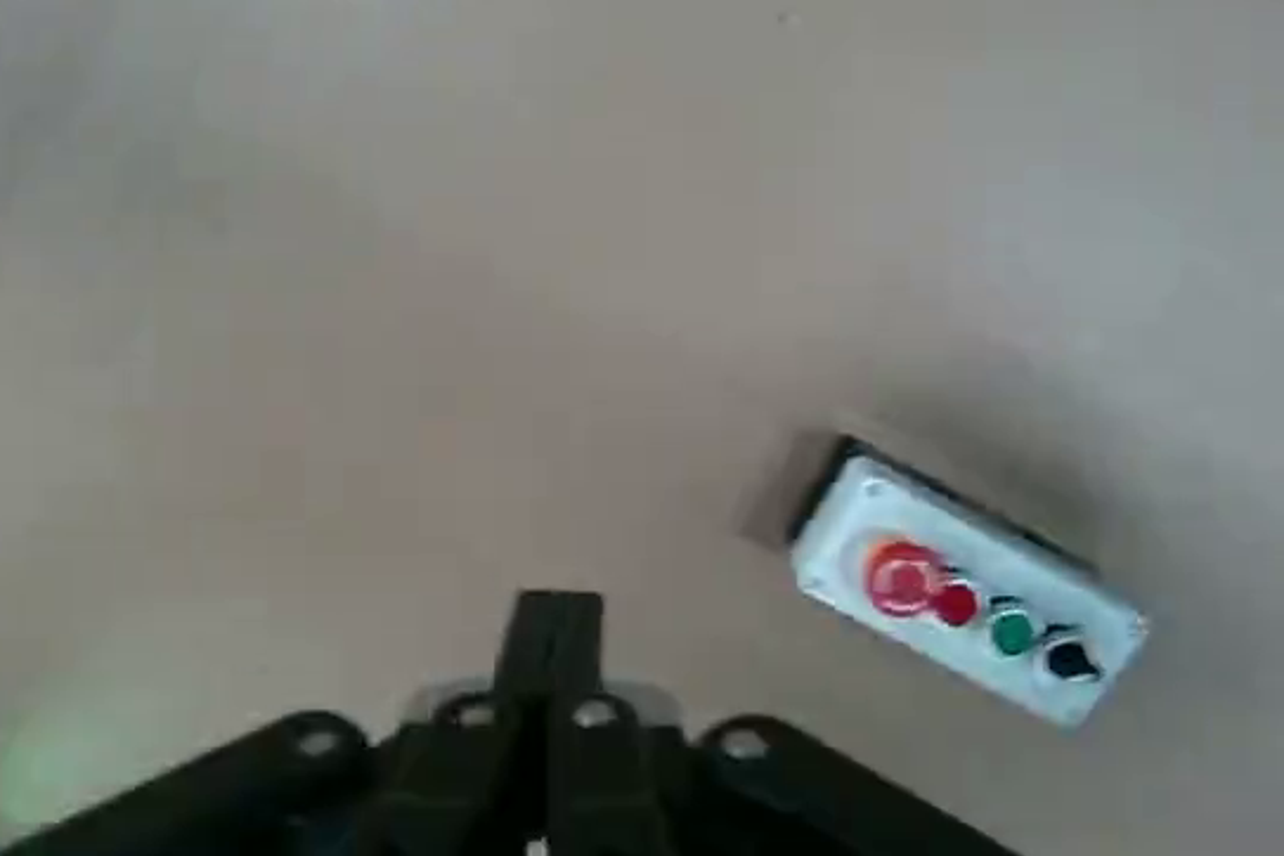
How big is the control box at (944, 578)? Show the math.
Actual span ≈ 17.9 cm
Edge pixels: (809, 505), (1118, 673)
Span in the image = √((1118 − 809)² + (673 − 505)²) = 352 px
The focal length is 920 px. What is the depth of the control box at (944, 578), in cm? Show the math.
Distance = focal length × actual span ÷ span in the image = 920 × 17.9 ÷ 352 = 46.8 cm
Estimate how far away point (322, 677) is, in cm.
56.8
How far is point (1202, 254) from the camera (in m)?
0.483
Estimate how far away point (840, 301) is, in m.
0.499
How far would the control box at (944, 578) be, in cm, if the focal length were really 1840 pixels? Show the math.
Distance = focal length × actual span ÷ span in the image = 1840 × 17.9 ÷ 352 = 93.6 cm
